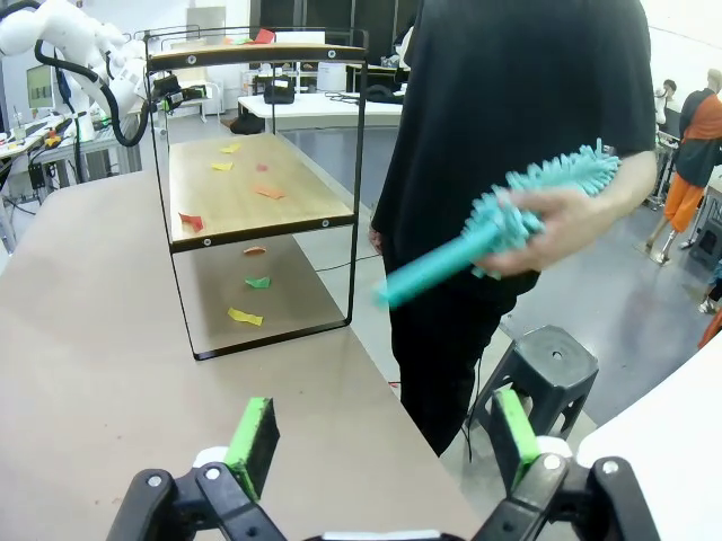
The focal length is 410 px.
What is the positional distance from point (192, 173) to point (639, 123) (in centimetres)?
62.9

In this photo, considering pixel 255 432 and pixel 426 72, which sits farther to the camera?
pixel 426 72

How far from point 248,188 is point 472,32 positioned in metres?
0.39

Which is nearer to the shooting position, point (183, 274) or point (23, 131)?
point (183, 274)

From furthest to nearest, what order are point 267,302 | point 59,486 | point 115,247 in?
1. point 115,247
2. point 267,302
3. point 59,486

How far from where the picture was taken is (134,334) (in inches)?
19.30

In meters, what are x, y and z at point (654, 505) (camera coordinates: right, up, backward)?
(0.322, -0.246, -0.307)

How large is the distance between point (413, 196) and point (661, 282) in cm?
276.3

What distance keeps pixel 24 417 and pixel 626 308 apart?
2.72 m

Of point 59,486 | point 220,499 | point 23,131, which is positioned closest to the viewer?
point 220,499

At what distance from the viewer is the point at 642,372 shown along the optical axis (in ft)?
5.50

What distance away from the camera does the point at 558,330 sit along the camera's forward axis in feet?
4.13

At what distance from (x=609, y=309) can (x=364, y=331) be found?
150.5 centimetres

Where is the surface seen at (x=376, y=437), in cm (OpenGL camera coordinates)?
(1.8, -16.1, -39.4)

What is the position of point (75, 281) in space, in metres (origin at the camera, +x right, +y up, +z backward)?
(-0.486, -0.002, -0.580)

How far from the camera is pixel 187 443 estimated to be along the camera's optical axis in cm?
36.7

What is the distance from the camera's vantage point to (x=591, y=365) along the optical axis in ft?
3.64

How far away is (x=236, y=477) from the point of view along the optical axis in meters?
0.09

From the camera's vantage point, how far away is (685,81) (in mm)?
3165

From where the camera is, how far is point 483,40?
496 millimetres

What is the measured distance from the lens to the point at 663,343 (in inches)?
73.18

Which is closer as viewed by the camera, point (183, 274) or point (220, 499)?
point (220, 499)

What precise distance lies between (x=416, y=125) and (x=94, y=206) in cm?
75.9
